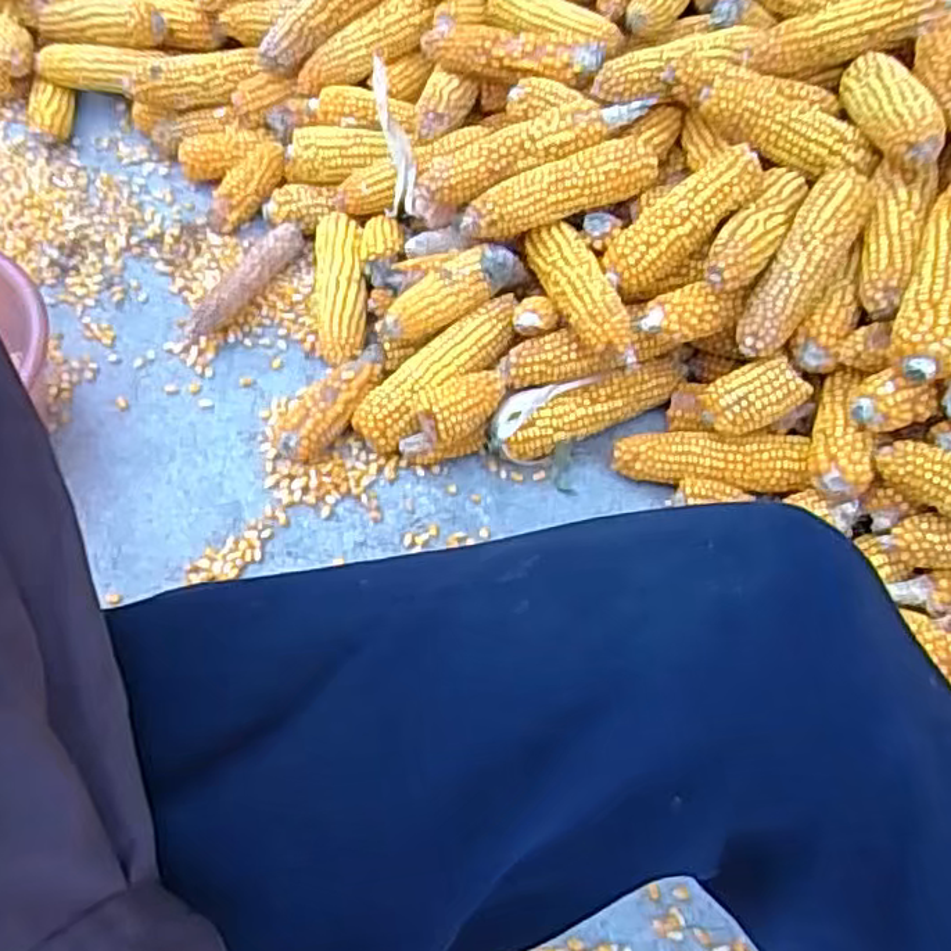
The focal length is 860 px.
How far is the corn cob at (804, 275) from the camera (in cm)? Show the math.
Edge pixels: (854, 170), (749, 358)
Actual span ≈ 17.6 cm
Apparent span = √((854 - 749)² + (358 - 170)²) = 215 px
Depth = focal length · actual span / apparent span = 860 · 17.6 / 215 = 70.4 cm
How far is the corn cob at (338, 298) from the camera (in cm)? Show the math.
Edge pixels: (337, 211), (336, 365)
Actual span ≈ 14.9 cm
Apparent span = √((337 - 336)² + (365 - 211)²) = 154 px
Depth = focal length · actual span / apparent span = 860 · 14.9 / 154 = 83.2 cm
